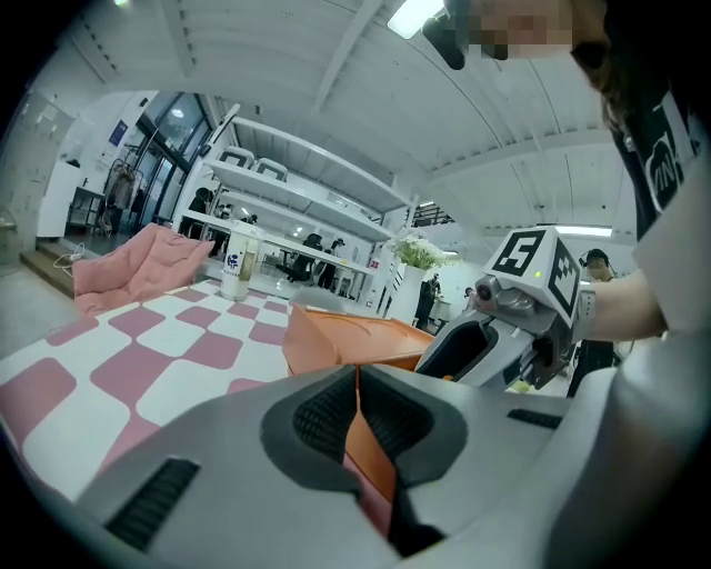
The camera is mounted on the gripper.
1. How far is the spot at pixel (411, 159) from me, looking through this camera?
Somewhere near 2.18 metres.
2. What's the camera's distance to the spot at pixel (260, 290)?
Around 1.22 metres.
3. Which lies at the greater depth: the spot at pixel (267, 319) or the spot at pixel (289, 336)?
The spot at pixel (267, 319) is the farther one.
